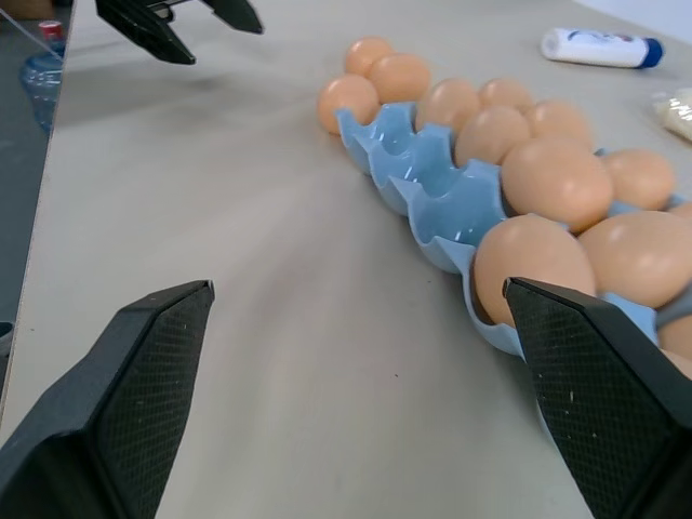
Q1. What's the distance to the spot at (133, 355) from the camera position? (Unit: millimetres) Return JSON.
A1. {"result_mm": 64}

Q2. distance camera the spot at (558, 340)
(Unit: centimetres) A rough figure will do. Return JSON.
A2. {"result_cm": 8}

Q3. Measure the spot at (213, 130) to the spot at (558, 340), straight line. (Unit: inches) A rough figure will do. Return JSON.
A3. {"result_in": 11}

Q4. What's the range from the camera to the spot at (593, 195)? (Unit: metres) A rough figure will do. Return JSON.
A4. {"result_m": 0.19}

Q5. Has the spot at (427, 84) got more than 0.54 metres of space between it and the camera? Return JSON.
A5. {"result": false}

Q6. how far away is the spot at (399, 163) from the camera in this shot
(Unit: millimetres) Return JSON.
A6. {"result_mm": 244}

